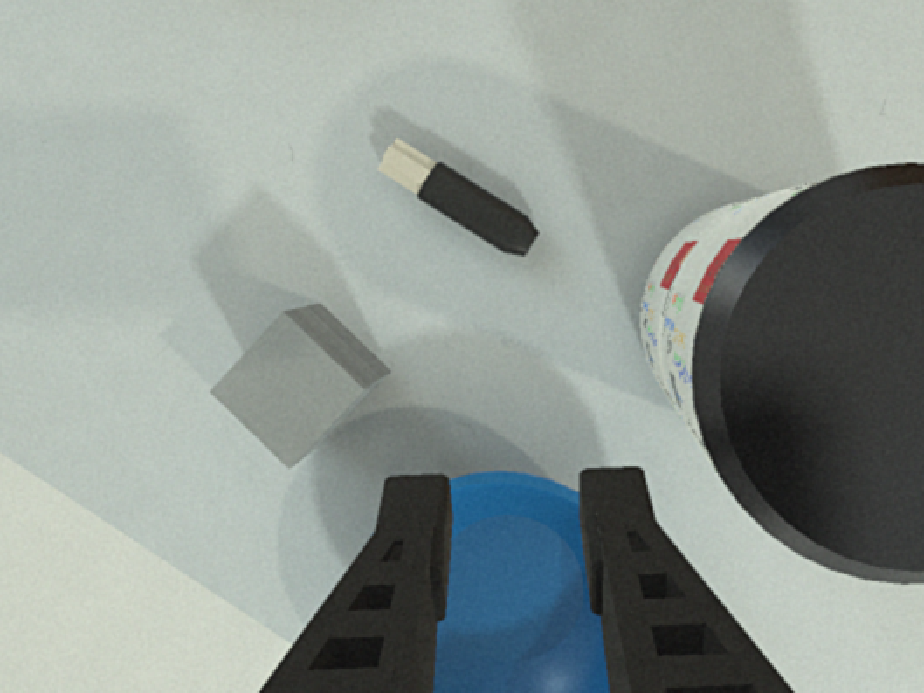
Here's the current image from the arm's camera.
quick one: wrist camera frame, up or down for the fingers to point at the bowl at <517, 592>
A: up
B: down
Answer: B
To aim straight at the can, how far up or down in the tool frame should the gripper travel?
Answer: 7 millimetres up.
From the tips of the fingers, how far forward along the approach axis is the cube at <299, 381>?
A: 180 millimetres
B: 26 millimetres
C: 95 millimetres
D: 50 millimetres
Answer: C
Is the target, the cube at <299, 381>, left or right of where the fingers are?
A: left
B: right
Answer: A
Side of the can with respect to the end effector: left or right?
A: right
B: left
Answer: A
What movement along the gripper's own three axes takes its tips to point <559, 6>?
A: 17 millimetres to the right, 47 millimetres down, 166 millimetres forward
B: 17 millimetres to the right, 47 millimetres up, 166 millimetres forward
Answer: B
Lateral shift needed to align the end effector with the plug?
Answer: 14 millimetres to the left.
